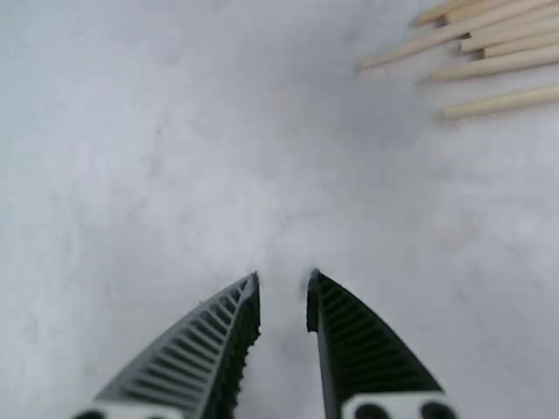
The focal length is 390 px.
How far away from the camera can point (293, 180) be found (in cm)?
15.5

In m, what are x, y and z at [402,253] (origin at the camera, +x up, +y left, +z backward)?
(-0.015, -0.042, -0.136)

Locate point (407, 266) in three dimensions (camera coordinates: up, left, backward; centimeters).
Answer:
(-1.9, -4.4, -13.5)

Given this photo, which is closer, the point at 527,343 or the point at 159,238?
the point at 527,343

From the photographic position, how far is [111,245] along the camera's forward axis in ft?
0.57

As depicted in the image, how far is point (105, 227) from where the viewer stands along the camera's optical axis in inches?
7.03

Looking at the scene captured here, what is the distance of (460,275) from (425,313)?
0.02m

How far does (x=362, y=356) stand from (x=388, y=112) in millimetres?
93

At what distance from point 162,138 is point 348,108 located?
0.08 meters

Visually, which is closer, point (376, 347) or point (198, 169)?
point (376, 347)

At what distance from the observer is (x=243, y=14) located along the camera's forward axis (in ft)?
0.59

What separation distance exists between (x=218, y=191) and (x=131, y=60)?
87 mm

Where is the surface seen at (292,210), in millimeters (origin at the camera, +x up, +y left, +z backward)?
(0, -5, -152)

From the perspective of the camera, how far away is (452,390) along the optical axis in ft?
0.40

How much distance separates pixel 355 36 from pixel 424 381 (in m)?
0.13

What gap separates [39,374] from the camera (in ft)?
0.56

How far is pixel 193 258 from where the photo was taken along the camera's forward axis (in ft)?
0.53

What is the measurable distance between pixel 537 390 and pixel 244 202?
0.12 metres

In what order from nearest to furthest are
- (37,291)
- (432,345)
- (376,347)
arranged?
1. (376,347)
2. (432,345)
3. (37,291)

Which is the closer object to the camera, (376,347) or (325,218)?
(376,347)

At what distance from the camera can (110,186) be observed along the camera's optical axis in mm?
182

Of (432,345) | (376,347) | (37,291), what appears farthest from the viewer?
(37,291)

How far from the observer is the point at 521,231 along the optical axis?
127 mm
